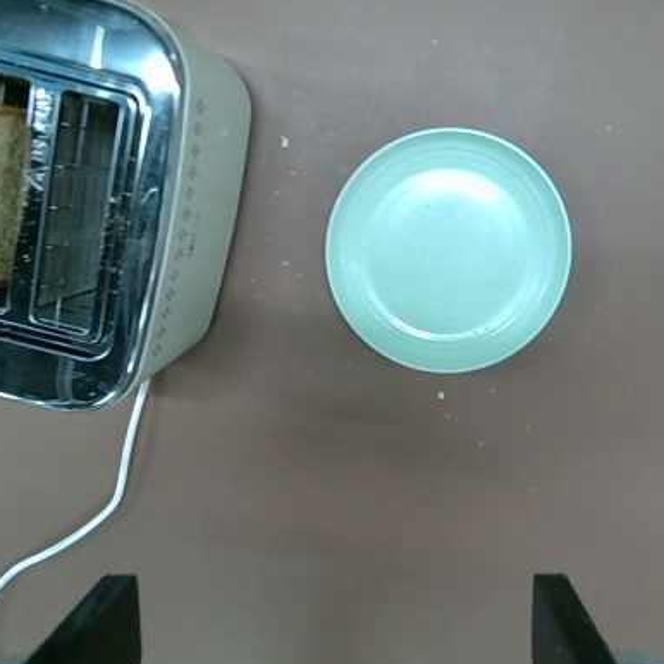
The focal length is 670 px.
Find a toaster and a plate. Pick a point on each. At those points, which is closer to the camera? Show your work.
Toaster: pixel (140, 114), depth ≈ 37.4 cm
Plate: pixel (449, 246), depth ≈ 55.7 cm
Compare the depths: 37.4 < 55.7
Closer: toaster
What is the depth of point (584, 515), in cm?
61.2
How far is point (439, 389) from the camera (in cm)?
59.1
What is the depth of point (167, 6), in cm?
53.0
